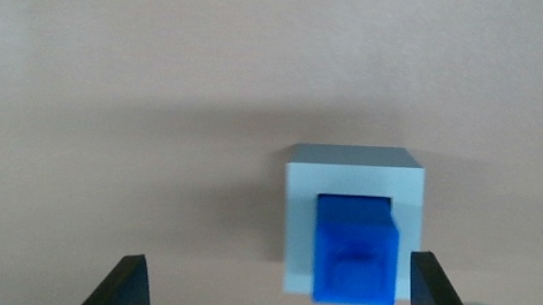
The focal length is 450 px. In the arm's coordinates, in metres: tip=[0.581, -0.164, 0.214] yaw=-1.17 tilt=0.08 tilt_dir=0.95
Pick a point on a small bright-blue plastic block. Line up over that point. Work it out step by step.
Small bright-blue plastic block: at (356, 246)
Going straight down, the gripper lands at: (307, 163)
Offset right in the image ≈ 0.030 m
Offset up in the image ≈ -0.037 m
Image right, in the arm's axes = (cos(yaw), sin(yaw)) = (cos(-1.17), sin(-1.17)) = (0.390, -0.921)
Image up, in the arm's axes = (-sin(yaw), cos(yaw)) = (0.921, 0.390)
Move = offset right × image right + offset up × image up = 0.030 × (0.390, -0.921) + (-0.037) × (0.921, 0.390) = (-0.022, -0.042) m
Target = tip + move = (0.581, -0.164) + (-0.022, -0.042) = (0.559, -0.206) m
Length of the move = √((-0.022)² + (-0.042)²) = 0.047 m
Lined up already (within 0.02 m)? 0.047 ≥ 0.02, so no
